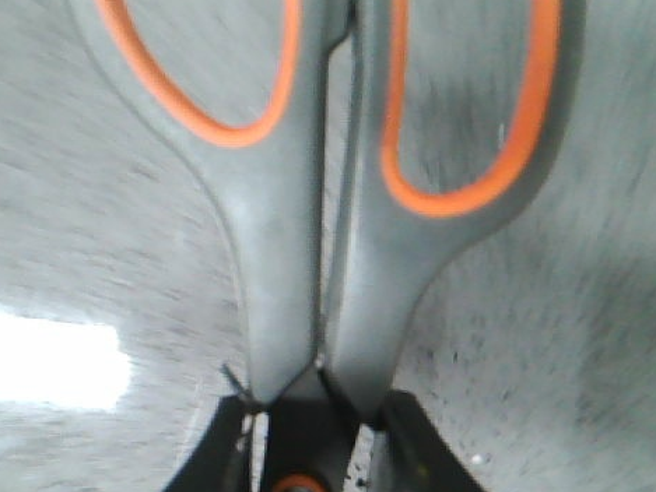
Is point x=143, y=260 more than 0.1 m from where the picture was taken?
(A) Yes (B) No
Answer: A
What depth would a depth sensor at the camera report for point x=246, y=481?
(A) 0.093 m (B) 0.151 m
Answer: A
Can you tell how far point x=280, y=225 is from the camera?
(A) 0.172 m (B) 0.302 m (C) 0.055 m (D) 0.098 m
Answer: D
What's the depth of point x=348, y=456 in this frame?
(A) 0.110 m (B) 0.054 m
Answer: A
From where this photo was taken, how far away is point x=76, y=284?
(A) 0.218 m (B) 0.404 m
Answer: A
From the camera, how far is point x=244, y=372?
(A) 0.220 m (B) 0.436 m (C) 0.863 m (D) 0.111 m
Answer: A
Determine whether point x=535, y=106 is positioned at a distance of less than 0.05 m from the camera.
(A) Yes (B) No
Answer: B
